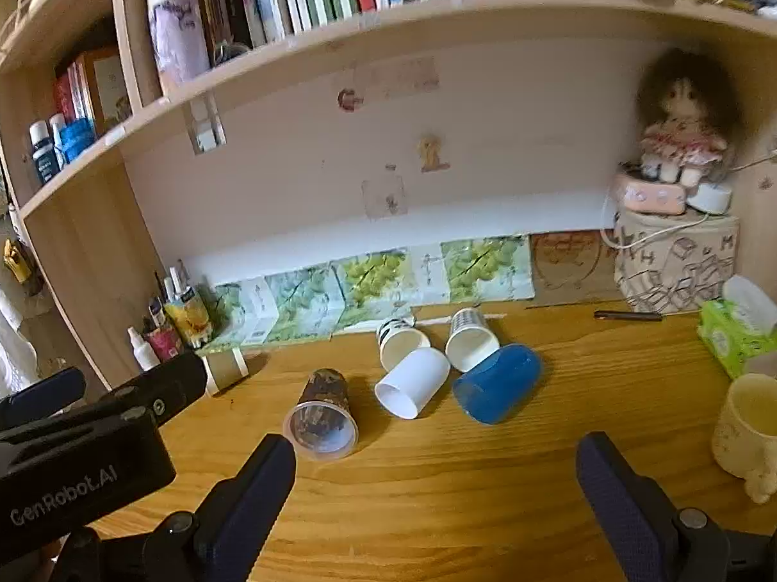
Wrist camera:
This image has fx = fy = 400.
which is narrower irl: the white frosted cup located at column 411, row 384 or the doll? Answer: the white frosted cup
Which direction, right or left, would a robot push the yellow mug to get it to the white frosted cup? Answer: left
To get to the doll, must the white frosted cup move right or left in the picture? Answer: right
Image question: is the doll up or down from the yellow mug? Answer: up
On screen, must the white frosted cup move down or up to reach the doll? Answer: up
